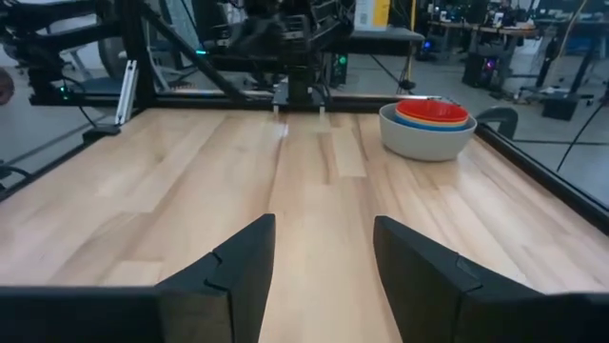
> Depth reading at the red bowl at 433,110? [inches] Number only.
21.3
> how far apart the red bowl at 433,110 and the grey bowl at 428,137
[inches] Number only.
3.6
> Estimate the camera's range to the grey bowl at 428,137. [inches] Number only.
18.8
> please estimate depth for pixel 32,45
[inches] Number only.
25.1
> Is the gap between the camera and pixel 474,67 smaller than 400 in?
yep
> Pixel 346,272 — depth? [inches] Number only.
11.7
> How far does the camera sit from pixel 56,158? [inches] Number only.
19.2
